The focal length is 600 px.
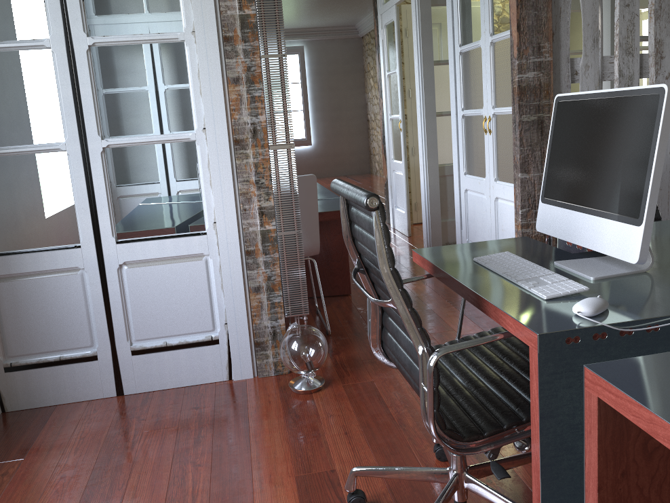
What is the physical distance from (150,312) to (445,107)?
3.33 m

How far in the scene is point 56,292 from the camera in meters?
2.71

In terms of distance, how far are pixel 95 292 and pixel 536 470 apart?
2.09m

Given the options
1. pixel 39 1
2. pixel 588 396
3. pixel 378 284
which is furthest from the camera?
pixel 39 1

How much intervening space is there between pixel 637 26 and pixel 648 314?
2.12 meters

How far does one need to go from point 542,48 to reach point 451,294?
1745 millimetres

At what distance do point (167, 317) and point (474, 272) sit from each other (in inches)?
64.1

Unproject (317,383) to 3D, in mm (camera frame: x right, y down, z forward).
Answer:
(-81, 596, 2746)

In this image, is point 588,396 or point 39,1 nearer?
point 588,396

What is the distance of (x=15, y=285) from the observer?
2669mm

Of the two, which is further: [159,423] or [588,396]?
[159,423]

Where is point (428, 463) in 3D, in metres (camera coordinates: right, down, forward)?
(0.33, 0.73, 2.12)

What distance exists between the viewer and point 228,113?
266cm

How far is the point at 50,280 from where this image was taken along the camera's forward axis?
106 inches

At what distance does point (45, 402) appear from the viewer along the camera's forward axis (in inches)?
110

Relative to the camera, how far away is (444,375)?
177 cm

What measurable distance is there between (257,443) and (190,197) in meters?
1.11

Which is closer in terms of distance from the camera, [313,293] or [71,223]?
[71,223]

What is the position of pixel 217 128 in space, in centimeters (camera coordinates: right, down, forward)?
(-53, -55, 266)

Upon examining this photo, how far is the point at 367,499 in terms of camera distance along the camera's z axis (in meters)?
1.95

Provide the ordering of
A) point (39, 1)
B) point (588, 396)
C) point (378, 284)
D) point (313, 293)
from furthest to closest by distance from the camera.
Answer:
point (313, 293) → point (39, 1) → point (378, 284) → point (588, 396)

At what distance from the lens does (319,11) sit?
1006 cm

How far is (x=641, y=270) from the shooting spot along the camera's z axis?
159cm
